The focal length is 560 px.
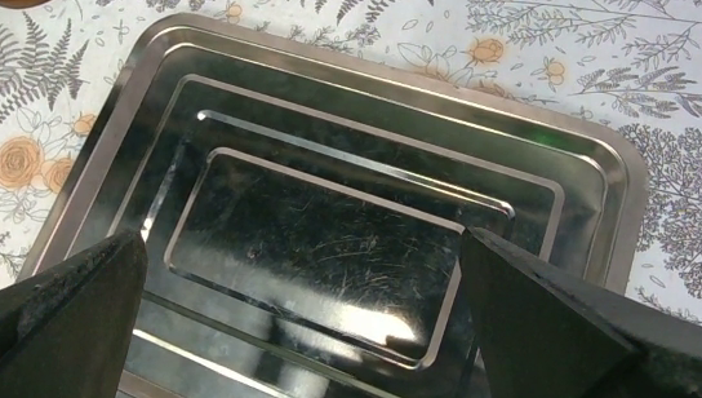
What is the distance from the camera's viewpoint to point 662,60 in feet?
1.207

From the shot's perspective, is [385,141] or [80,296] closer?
[80,296]

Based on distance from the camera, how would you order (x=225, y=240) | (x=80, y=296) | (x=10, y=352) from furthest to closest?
(x=225, y=240) → (x=80, y=296) → (x=10, y=352)

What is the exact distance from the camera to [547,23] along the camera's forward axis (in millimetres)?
381

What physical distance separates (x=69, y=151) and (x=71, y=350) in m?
0.324

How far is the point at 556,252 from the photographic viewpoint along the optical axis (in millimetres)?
340

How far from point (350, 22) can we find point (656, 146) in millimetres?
212

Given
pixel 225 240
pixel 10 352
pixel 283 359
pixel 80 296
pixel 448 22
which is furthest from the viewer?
pixel 448 22

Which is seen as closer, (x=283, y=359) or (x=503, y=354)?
(x=503, y=354)

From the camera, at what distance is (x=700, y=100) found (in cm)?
35.9

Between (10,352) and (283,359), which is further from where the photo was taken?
(283,359)

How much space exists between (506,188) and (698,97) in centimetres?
13.3

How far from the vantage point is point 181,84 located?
15.25 inches

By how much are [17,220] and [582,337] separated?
0.389 m

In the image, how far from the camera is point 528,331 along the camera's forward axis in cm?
10.9

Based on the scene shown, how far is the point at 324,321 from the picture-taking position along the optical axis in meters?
0.339

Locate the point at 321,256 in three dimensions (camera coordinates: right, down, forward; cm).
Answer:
(-1.9, 3.5, 34.9)

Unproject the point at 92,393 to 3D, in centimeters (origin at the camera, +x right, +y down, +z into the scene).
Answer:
(-5.3, 4.0, 11.1)

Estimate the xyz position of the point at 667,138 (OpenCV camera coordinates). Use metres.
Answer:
(0.193, -0.037, 0.354)

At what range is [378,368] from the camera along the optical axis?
1.081 ft

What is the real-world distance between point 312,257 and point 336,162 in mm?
64

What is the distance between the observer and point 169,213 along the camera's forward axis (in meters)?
0.363

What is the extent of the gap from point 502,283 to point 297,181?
0.824 ft
